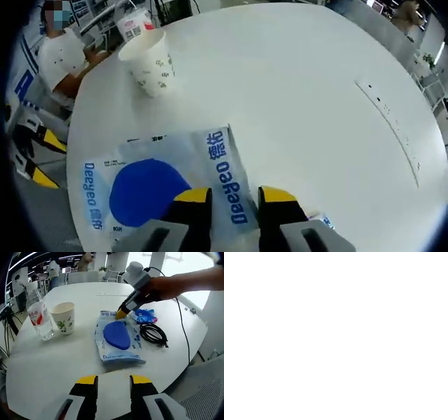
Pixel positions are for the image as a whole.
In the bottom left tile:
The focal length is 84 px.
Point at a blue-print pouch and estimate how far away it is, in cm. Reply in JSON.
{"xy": [119, 355], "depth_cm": 18.3}
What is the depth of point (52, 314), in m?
0.16
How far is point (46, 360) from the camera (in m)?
0.16
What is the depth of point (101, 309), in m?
0.36
